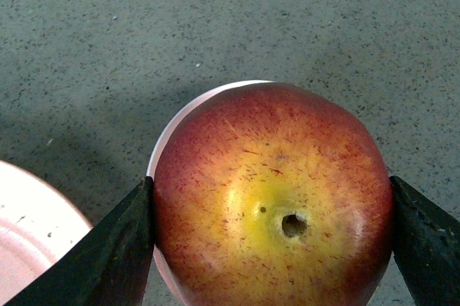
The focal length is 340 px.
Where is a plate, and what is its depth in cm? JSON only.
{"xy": [21, 225], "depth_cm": 18.5}
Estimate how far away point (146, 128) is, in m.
0.22
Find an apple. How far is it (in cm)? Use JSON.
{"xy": [273, 199], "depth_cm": 8.1}
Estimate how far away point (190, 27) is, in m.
0.26
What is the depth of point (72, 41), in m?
0.24
